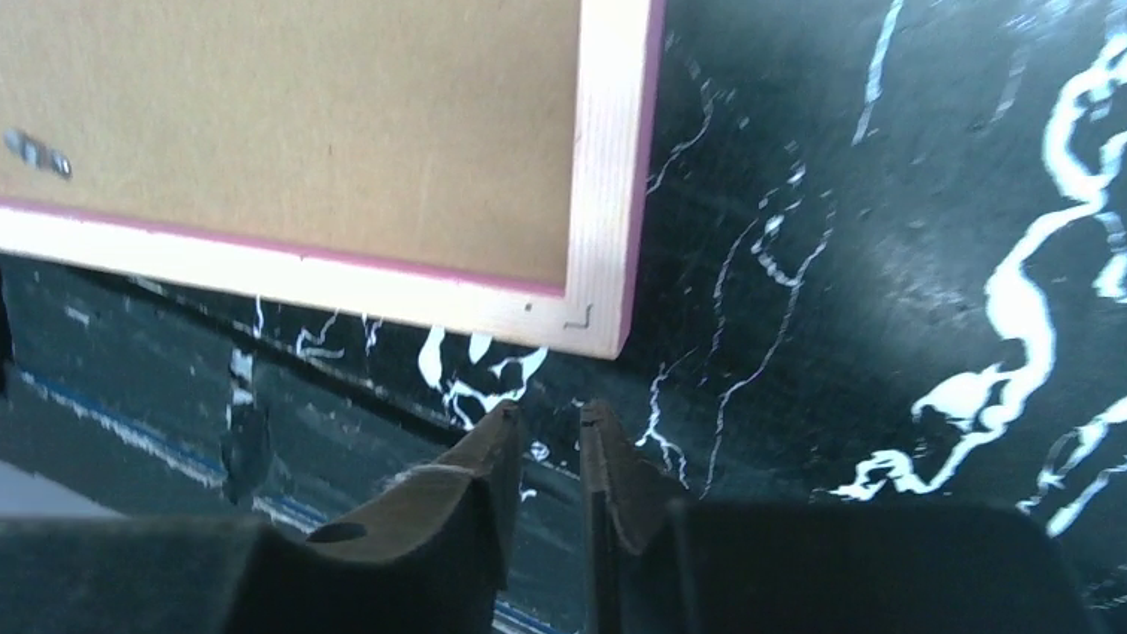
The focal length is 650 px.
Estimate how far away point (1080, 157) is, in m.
0.144
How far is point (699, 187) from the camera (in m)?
0.169
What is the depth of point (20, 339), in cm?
27.4
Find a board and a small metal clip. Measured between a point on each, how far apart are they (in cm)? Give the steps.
Board: pixel (349, 143), depth ≈ 18.0 cm
Small metal clip: pixel (24, 145), depth ≈ 21.1 cm
Gap in the image plane ≈ 12.0 cm
Depth gap = 21.1 − 18.0 = 3.1 cm
Distance = √(gap in the image plane² + depth gap²) = √(12.0² + 3.1²) = 12.4 cm
